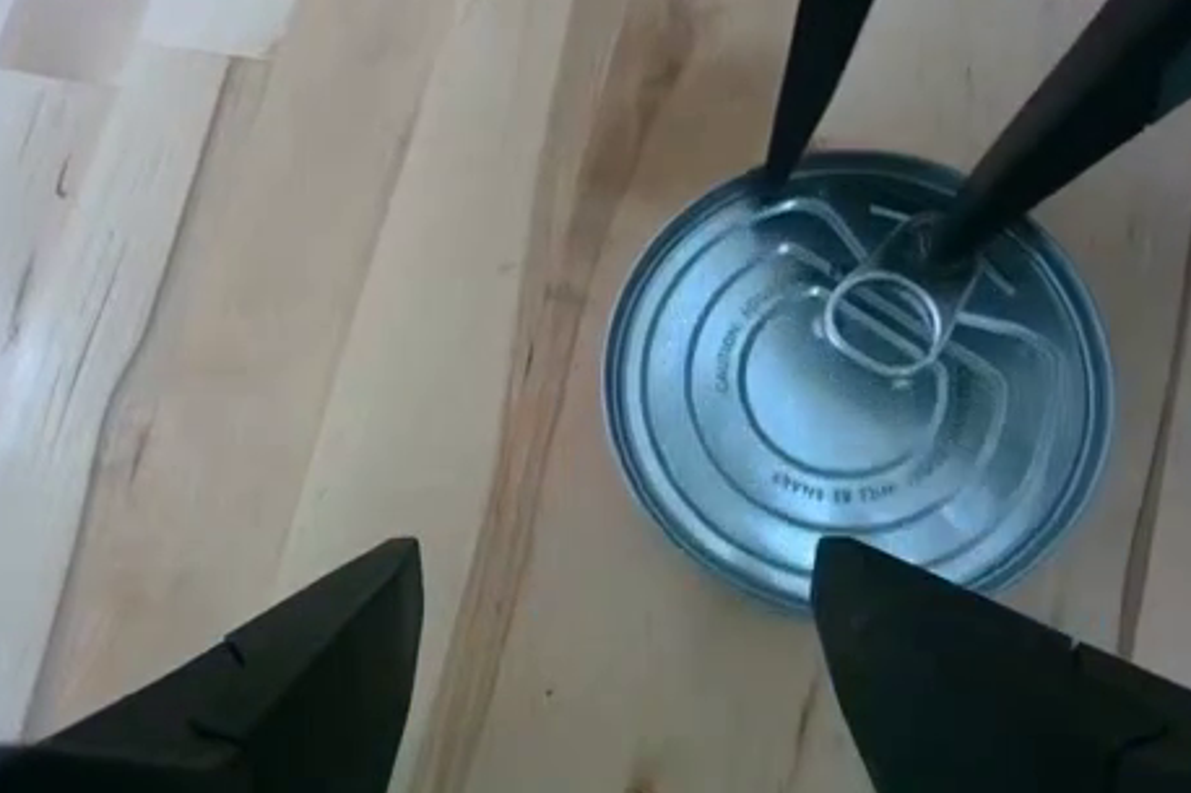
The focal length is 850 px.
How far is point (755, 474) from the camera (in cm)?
14.7
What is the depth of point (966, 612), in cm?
8.2
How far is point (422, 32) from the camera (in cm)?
21.4
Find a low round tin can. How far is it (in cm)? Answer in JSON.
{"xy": [802, 435], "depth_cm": 14.8}
